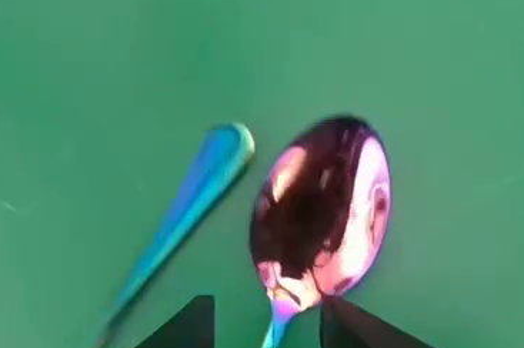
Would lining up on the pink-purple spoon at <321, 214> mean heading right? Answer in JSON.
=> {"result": true}
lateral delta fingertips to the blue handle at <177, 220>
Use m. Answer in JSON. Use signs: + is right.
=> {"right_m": -0.026}
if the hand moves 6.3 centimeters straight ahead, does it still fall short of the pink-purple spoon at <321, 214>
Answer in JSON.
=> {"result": false}
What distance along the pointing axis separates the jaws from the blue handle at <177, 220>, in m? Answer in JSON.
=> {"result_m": 0.059}
